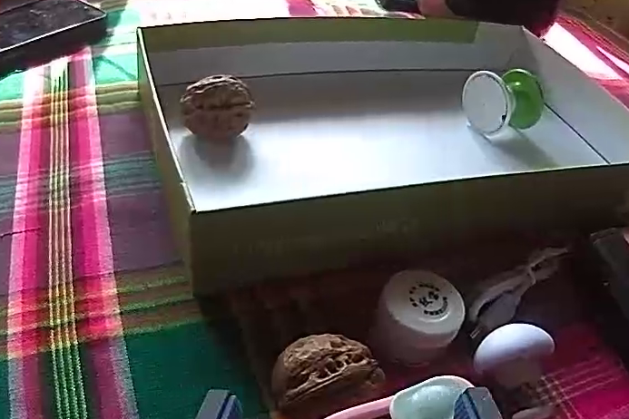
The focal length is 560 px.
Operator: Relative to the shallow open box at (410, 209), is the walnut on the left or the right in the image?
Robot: Left.
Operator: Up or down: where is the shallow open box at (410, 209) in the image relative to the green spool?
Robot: Down.
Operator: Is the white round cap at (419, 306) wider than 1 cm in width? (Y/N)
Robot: Y.
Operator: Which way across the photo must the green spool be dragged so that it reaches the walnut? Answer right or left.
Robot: Left.
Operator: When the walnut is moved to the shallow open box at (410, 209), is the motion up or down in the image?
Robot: Down.
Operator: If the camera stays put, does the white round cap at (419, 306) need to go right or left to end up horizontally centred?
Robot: Left.
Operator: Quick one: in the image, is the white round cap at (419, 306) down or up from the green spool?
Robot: Down.
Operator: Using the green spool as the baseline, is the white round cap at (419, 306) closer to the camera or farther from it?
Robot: Closer.
